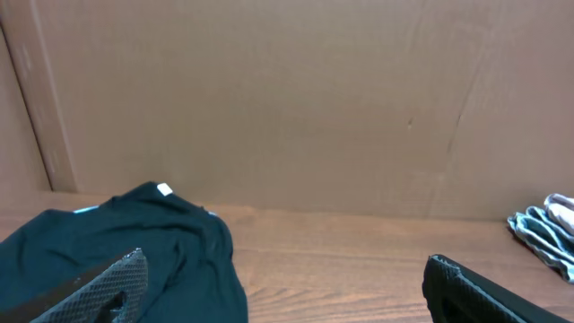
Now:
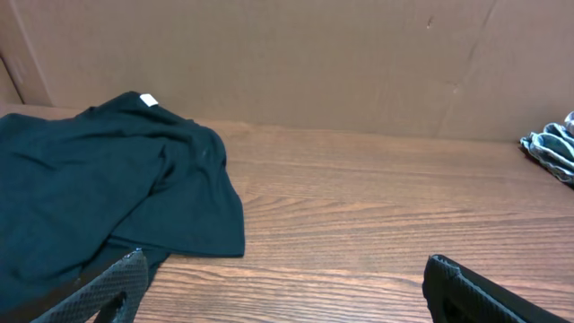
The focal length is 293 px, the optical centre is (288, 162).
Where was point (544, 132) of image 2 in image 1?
[527, 214]
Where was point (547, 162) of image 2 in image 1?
[532, 245]
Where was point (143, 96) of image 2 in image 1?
[159, 186]
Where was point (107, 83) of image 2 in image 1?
[128, 173]
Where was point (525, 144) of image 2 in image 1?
[511, 224]
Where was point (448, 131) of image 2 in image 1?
[439, 212]
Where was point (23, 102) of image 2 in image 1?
[52, 189]
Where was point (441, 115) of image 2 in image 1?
[430, 198]
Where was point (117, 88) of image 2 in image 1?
[137, 177]
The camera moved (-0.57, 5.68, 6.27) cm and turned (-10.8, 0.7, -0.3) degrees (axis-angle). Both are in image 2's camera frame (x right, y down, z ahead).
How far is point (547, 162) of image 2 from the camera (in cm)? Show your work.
Match in image 1: (532, 245)
Lens distortion: small
With the camera's turn undone = (532, 245) rotated by (10.8, -0.7, 0.3) degrees = (518, 188)
Parallax in x = 518 - 547 = -29 px
Pixels from centre = 518 - 288 = 230 px
Depth = (focal length * move right - pixels from centre * move ahead) / parallax = (293 * (-0.57) - 230 * 6.27) / (-29) = (-167.01 - 1442.1) / (-29) = -1609.11 / (-29) = 55.5 cm
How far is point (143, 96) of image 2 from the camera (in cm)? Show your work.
Match in image 1: (159, 186)
Lens distortion: small
With the camera's turn undone = (159, 186) rotated by (10.8, -0.7, 0.3) degrees = (154, 130)
Parallax in y = 130 - 96 = 34 px
Pixels from centre = 130 - 162 = -32 px
Depth = (focal length * move down - pixels from centre * move ahead) / parallax = (293 * 5.68 - (-32) * 6.27) / 34 = (1664.24 - (-200.64)) / 34 = 1864.88 / 34 = 54.8 cm
